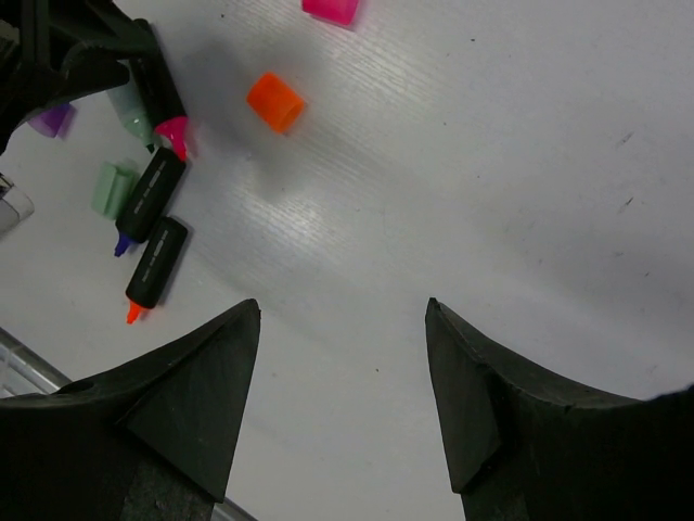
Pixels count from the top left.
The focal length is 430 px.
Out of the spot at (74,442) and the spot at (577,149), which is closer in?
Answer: The spot at (74,442)
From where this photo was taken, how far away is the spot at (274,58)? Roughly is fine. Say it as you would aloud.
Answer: Eleven inches
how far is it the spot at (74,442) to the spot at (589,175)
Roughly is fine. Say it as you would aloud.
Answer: Ten inches
